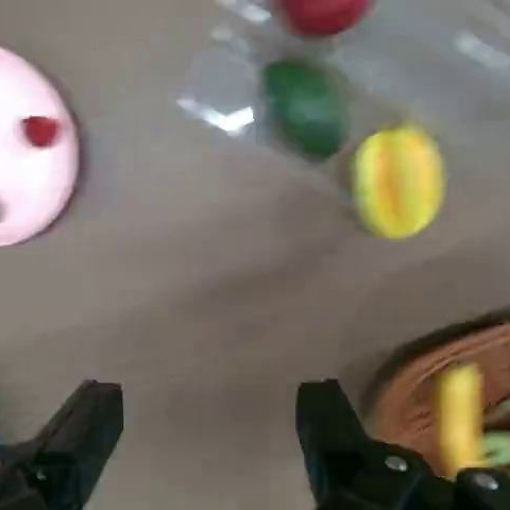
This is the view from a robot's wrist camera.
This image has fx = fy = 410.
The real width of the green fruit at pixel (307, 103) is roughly 6.6 centimeters.
